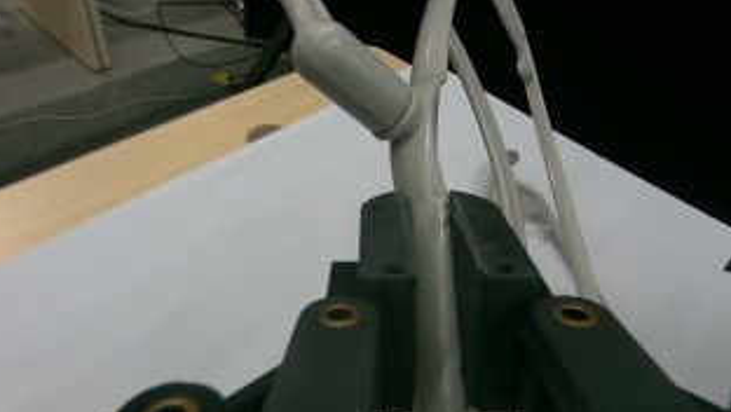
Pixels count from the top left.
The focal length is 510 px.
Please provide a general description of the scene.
A dark gripper with brass-coloured rings holds a pale grey, branching, tube-like object above a white surface. Light wood is visible along the edge of that surface, with a carpeted floor and cables in the upper left. The upper right background is black.
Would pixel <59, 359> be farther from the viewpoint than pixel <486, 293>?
yes
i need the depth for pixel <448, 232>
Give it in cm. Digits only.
9.1
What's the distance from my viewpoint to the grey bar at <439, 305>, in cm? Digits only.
8.6
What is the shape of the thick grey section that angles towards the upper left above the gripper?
It is roughly cylindrical, with rounded ends.
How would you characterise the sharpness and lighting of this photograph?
The photograph is somewhat soft and grainy, with rather dim lighting.
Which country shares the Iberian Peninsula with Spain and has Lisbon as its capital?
The country is Portugal.
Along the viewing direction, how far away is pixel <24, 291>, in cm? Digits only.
36.1
